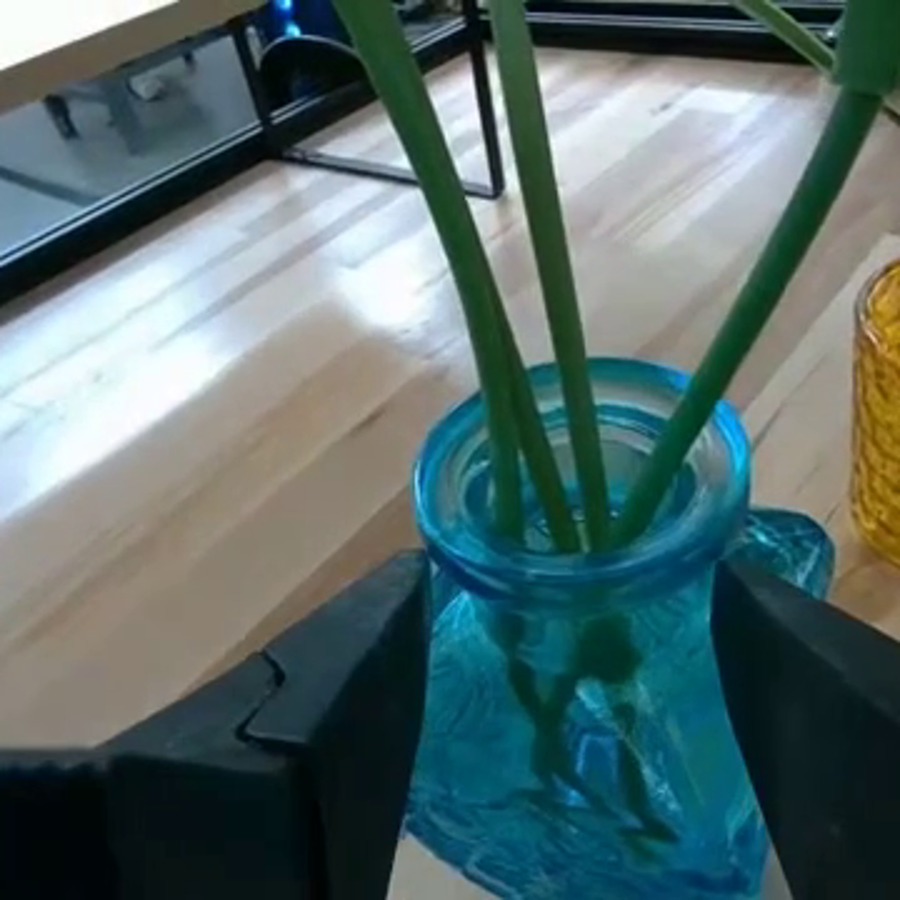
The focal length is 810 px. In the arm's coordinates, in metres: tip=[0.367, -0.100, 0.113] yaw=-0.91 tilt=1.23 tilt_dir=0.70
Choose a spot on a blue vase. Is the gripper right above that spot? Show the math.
Blue vase: pixel (581, 786)
Spot straight below the gripper: (585, 597)
Error right in the picture ≈ -0.003 m
Error up in the picture ≈ -0.013 m
Picture right, in the arm's axes = (cos(yaw), sin(yaw)) = (cos(-0.91), sin(-0.91)) = (0.614, -0.790)
Picture up, in the arm's axes = (-sin(yaw), cos(yaw)) = (0.790, 0.614)
Move = error right × picture right + error up × picture up = -0.003 × (0.614, -0.790) + (-0.013) × (0.790, 0.614) = (-0.012, -0.006) m
Goal = tip + move = (0.367, -0.100) + (-0.012, -0.006) = (0.355, -0.106) m
Length of the move = √((-0.012)² + (-0.006)²) = 0.013 m
Lined up (within 0.02 m)? 0.013 < 0.02, so yes
